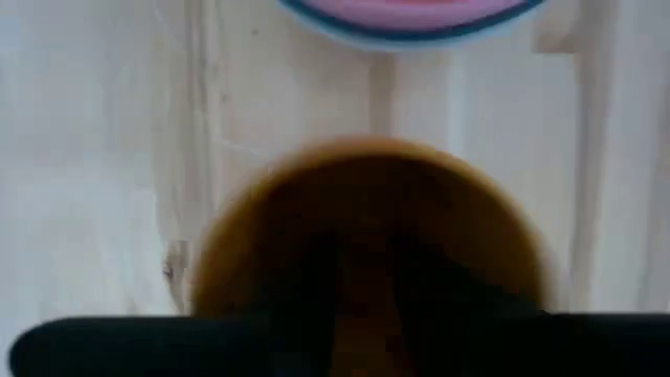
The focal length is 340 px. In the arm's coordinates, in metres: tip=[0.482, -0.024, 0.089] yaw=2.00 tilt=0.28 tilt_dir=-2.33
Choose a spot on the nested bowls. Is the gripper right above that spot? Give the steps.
Nested bowls: at (408, 20)
Where the gripper would land: (368, 202)
Gap right in the picture: about 0.012 m
Gap up in the picture: about 0.068 m
Picture right, in the arm's axes = (cos(yaw), sin(yaw)) = (cos(2.00), sin(2.00)) = (-0.416, 0.909)
Picture up, in the arm's axes = (-sin(yaw), cos(yaw)) = (-0.909, -0.416)
Move = gap right * picture right + gap up * picture up = 0.012 * (-0.416, 0.909) + 0.068 * (-0.909, -0.416) = (-0.067, -0.017) m
New position = tip + move = (0.482, -0.024) + (-0.067, -0.017) = (0.415, -0.041) m
Distance to move = sqrt((-0.067)^2 + (-0.017)^2) = 0.069 m
Lined up (within 0.02 m)? 0.069 >= 0.02, so no
